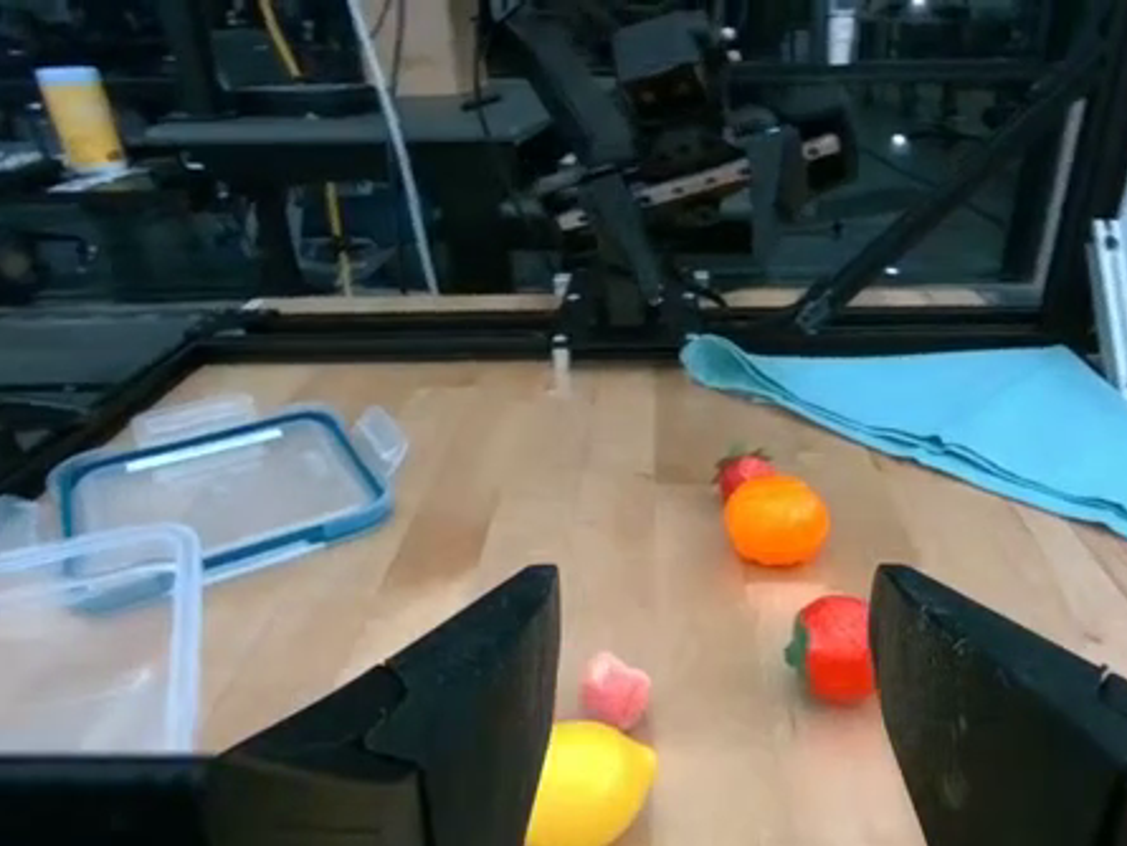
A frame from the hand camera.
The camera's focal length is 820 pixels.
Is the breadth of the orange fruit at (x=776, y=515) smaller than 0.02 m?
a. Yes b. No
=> b.
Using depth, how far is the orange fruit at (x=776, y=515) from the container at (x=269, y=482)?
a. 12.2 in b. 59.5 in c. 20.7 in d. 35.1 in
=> a.
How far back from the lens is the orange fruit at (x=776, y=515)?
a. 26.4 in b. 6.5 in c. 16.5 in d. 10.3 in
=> c.
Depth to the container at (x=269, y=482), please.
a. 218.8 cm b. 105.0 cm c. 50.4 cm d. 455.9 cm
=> c.
